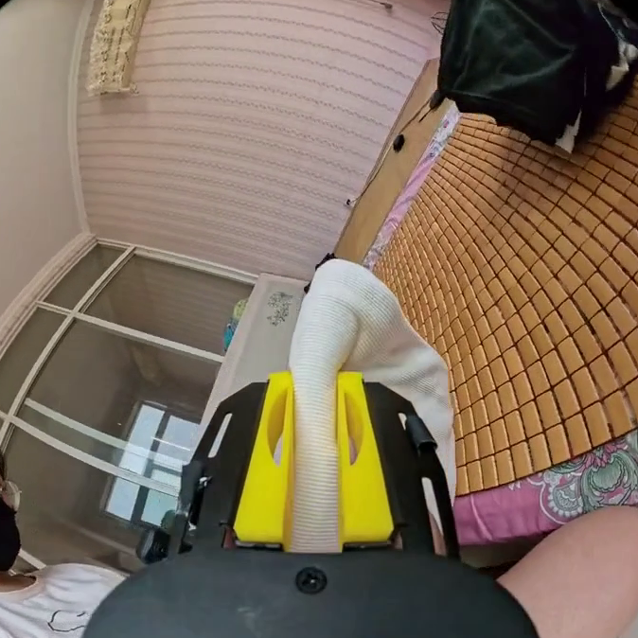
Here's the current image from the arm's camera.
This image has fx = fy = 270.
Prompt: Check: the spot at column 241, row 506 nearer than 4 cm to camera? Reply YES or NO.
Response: NO

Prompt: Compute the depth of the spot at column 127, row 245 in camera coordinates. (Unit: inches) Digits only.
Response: 96.0

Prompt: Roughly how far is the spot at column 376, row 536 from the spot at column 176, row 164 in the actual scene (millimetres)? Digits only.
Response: 2615

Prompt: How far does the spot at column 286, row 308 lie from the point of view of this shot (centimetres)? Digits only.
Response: 228.3

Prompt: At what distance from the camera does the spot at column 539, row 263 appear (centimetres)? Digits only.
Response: 30.0

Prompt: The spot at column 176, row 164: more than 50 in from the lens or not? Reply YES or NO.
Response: YES

